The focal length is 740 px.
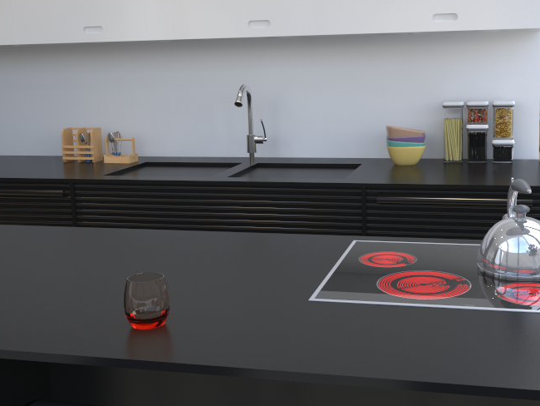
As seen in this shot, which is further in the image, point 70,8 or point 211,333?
point 70,8

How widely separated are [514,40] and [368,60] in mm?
770

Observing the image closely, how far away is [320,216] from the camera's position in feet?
10.9

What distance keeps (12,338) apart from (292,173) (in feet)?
7.41

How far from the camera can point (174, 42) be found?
13.9 ft

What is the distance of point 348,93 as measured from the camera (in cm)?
399

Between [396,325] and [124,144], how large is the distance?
10.5 feet

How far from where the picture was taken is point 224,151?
4.27m

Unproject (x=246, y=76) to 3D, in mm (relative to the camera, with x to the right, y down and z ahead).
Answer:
(-133, -716, 4148)

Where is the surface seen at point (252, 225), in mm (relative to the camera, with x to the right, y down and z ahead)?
(-77, 101, 3439)

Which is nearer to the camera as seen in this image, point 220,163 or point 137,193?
point 137,193

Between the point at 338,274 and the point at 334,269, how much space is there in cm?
5

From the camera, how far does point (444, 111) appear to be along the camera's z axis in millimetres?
3704

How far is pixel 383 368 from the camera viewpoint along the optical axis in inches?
52.2

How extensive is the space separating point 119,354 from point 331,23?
8.28 ft

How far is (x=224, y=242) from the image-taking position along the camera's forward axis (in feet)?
7.50

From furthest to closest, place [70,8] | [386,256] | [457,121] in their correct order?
[70,8]
[457,121]
[386,256]

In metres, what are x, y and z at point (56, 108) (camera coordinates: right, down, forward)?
(-1.29, -0.57, 4.54)

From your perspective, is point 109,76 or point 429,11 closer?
point 429,11

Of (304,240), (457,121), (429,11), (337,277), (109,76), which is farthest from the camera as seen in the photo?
(109,76)

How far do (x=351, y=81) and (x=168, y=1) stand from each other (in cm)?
106

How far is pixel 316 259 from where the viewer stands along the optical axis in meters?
2.06

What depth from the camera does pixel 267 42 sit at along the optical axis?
4071mm
